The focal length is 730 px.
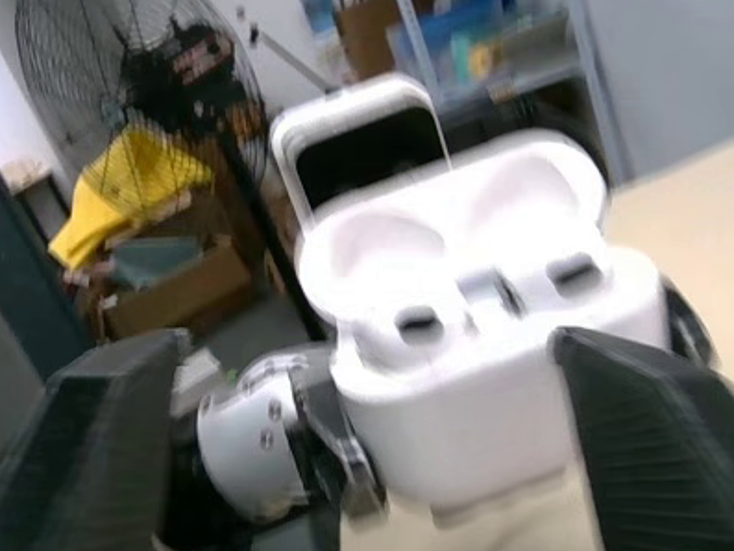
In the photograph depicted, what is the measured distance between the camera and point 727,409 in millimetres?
74

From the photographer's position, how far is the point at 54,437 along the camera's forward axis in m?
0.07

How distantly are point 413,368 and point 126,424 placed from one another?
7.7cm

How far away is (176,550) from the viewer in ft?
0.95

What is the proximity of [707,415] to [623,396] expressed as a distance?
0.038 ft

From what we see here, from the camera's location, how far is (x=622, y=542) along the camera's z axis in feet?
0.27

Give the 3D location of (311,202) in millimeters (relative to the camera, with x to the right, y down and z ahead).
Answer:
(-16, -21, 205)

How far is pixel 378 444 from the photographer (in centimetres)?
15.1

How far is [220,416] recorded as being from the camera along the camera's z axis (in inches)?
11.01

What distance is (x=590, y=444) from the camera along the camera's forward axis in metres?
0.09

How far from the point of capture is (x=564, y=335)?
10.4cm

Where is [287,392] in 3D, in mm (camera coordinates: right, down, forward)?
(-29, 43, 270)

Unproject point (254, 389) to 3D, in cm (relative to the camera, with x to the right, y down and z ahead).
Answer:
(-4.4, 4.4, 28.4)

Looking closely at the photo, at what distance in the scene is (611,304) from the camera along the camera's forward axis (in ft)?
0.44

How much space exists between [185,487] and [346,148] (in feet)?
0.51

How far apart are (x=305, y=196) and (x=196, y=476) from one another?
5.17 inches

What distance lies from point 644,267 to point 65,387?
0.10m

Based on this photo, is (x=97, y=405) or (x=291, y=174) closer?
(x=97, y=405)
